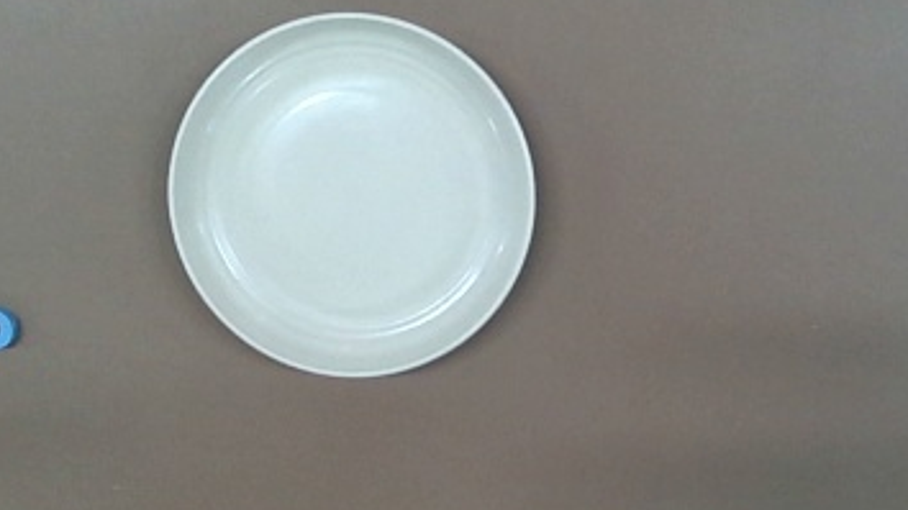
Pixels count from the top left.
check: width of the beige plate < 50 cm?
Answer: Yes
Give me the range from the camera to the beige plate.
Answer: 55.8 cm.
